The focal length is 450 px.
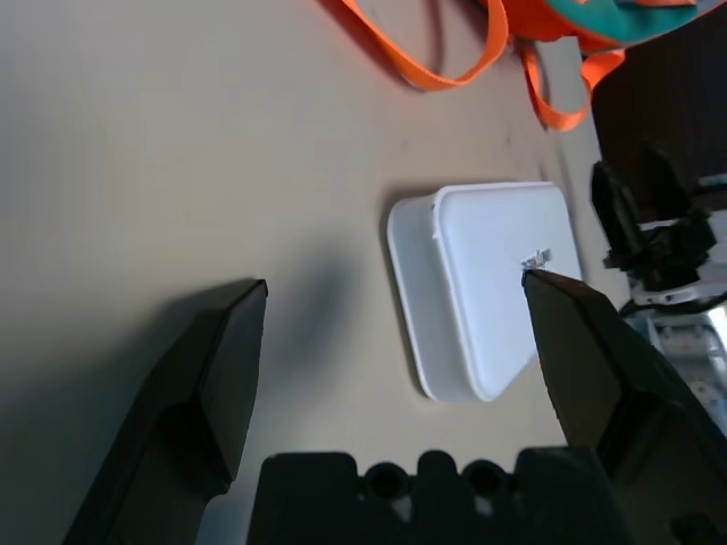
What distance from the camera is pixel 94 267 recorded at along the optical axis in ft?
0.313

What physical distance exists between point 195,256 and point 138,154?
2.8 centimetres

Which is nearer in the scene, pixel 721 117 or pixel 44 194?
pixel 44 194

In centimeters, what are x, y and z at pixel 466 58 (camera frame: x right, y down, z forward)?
(6.3, -13.5, 27.7)

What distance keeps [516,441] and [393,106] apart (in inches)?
7.63

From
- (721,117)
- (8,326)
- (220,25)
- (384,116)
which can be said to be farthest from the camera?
(721,117)

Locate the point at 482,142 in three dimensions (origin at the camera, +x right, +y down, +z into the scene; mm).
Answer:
(72, -81, 273)

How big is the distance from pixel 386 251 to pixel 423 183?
48 mm

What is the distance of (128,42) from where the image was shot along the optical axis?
0.107 metres

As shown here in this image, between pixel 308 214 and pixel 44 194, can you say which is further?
pixel 308 214

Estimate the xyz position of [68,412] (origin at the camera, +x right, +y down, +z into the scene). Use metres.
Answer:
(-0.060, 0.028, 0.089)

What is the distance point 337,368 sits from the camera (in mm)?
149

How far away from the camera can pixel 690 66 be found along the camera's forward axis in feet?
5.850

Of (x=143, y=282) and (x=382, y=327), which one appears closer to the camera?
(x=143, y=282)

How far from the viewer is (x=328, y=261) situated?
152mm

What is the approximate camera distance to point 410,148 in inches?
8.04

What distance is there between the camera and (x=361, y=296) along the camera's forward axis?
163mm

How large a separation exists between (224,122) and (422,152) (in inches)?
4.36

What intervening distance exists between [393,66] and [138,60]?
12.3 centimetres

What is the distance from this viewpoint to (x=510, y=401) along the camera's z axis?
25.5 centimetres

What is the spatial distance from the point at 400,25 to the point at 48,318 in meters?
0.200

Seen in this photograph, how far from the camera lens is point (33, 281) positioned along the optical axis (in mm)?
87

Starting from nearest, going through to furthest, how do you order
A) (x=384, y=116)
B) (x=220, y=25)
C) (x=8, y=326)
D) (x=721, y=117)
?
1. (x=8, y=326)
2. (x=220, y=25)
3. (x=384, y=116)
4. (x=721, y=117)
